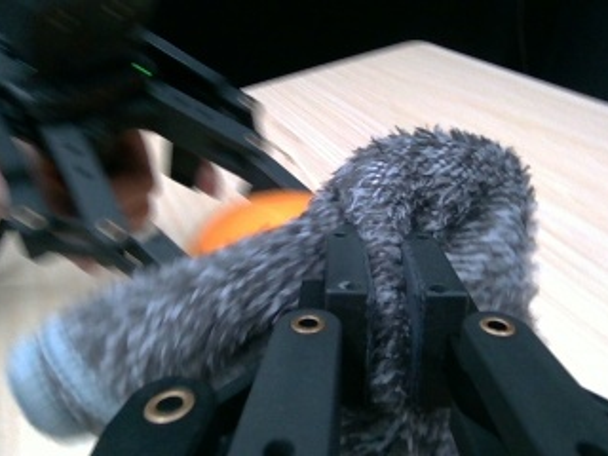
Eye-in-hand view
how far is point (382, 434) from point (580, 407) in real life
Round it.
4 cm.
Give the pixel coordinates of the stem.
There isn't a stem in this view.
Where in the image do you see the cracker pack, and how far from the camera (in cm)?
This photo doesn't show any cracker pack.
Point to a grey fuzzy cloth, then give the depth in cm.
(426, 190), 9 cm
